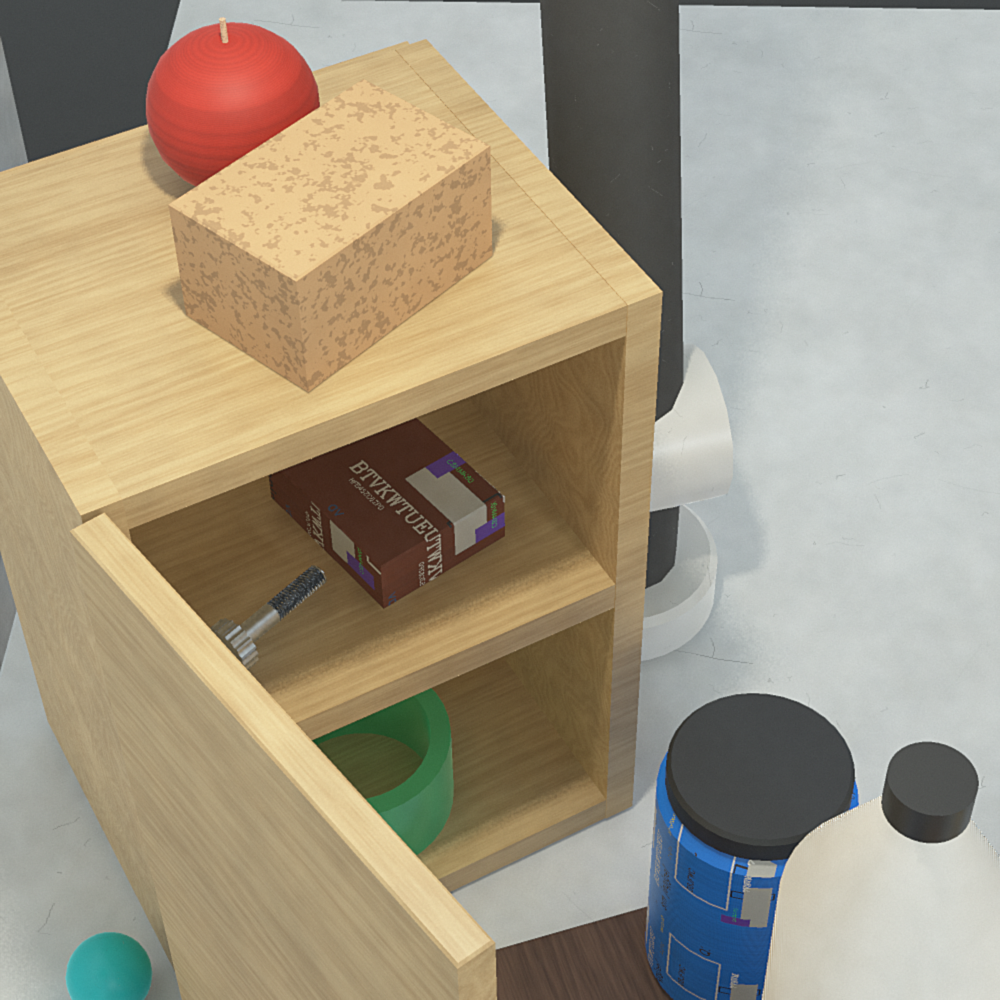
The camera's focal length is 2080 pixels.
Prompt: whats closer to the camera point (455, 871) or the jar located at (735, 836)
Response: The jar located at (735, 836).

Prompt: whats closer to the camera the box located at (393, 508) or point (650, 661)
Response: The box located at (393, 508).

Prompt: whats closer to the camera point (199, 228) or the bolt located at (266, 617)
Response: Point (199, 228).

Prompt: whats closer to the camera point (769, 854) or point (486, 41)
Response: Point (769, 854).

Prompt: whats closer to the camera point (51, 14) or point (396, 565)
Response: Point (396, 565).

